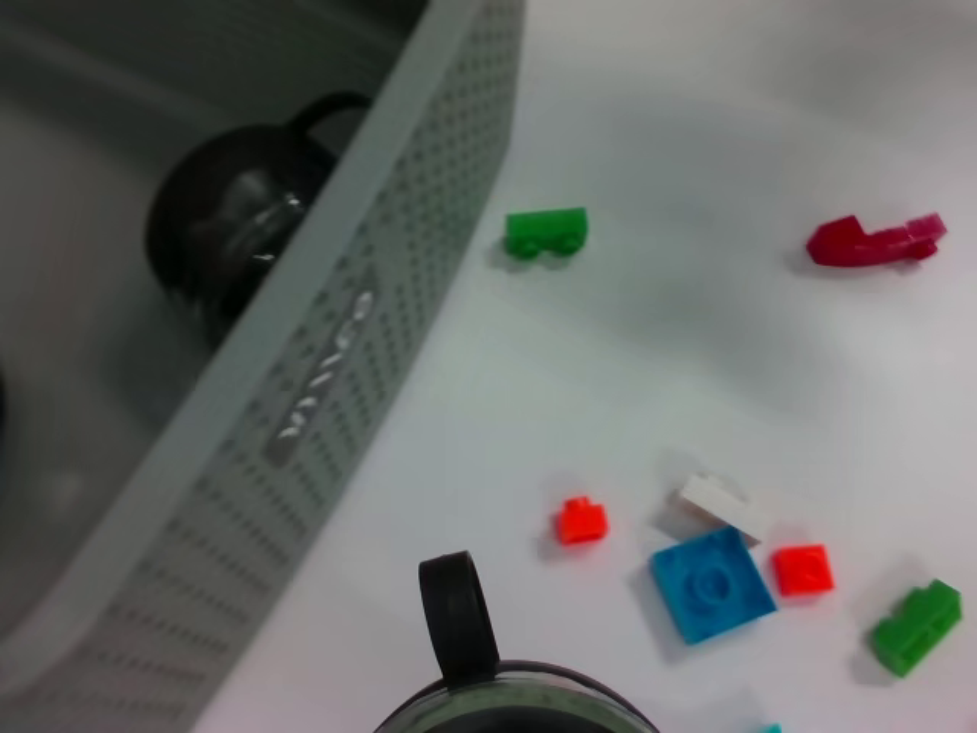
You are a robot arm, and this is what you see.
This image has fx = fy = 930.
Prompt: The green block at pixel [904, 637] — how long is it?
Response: 0.034m

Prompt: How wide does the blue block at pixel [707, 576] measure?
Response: 0.033m

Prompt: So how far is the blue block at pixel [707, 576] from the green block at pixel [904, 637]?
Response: 0.064m

